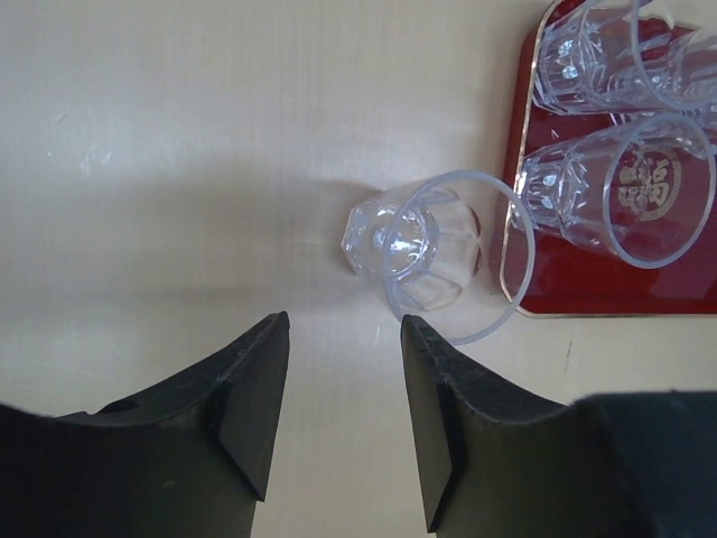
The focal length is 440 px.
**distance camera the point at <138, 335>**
The estimated depth of the point at <138, 335> from the camera is 19.1 centimetres.

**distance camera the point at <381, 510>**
The estimated depth of the point at <381, 510> from the camera is 25.4 centimetres.

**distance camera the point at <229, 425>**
The estimated depth of the point at <229, 425> from the camera is 8.6 centimetres.

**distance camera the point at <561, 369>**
The estimated depth of the point at <561, 369> from the camera is 28.3 centimetres.

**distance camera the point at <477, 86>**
The estimated depth of the point at <477, 86> from the camera is 22.4 centimetres.

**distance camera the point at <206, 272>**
The estimated depth of the point at <206, 272> from the camera is 19.6 centimetres.

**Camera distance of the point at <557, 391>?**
The range from the camera to the point at <557, 391> is 28.5 centimetres.

